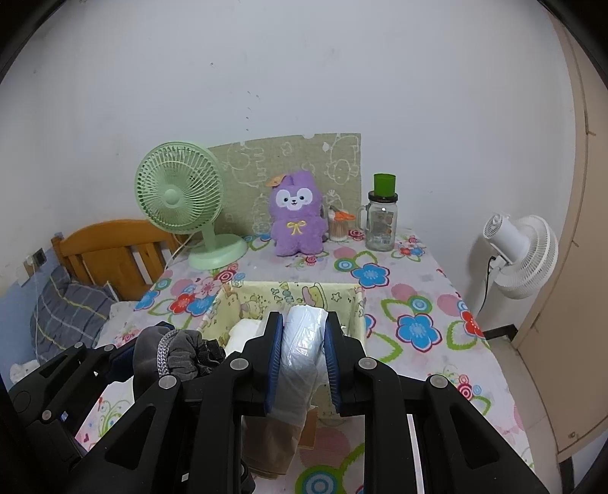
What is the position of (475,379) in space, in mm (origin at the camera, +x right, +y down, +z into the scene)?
(248, 172, 235)

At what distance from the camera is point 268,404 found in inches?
2.64

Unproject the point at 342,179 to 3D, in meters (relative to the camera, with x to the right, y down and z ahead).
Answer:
(0.109, -0.222, 0.610)

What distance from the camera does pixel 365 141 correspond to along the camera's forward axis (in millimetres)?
551

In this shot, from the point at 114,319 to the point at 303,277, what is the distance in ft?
1.97

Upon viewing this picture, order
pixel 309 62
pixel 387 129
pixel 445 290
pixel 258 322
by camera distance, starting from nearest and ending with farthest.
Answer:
pixel 258 322, pixel 445 290, pixel 309 62, pixel 387 129

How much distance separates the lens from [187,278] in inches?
20.74

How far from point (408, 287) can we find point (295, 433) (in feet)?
1.31

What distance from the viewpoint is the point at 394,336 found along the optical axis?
1.095ft

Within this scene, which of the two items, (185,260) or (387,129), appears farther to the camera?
(185,260)

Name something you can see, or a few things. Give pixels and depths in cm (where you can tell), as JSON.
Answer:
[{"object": "white fan", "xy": [524, 258]}, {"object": "pouch", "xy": [179, 357], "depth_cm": 9.0}, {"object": "flowered cloth", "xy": [418, 304], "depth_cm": 38.6}]

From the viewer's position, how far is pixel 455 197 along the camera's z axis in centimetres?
60.3

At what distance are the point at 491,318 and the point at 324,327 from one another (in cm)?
128.3

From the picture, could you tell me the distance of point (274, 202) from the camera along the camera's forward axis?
569mm

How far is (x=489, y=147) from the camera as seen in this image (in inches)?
19.70

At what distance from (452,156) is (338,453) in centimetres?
74.7

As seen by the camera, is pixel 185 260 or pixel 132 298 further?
pixel 132 298

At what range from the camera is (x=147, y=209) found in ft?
1.44
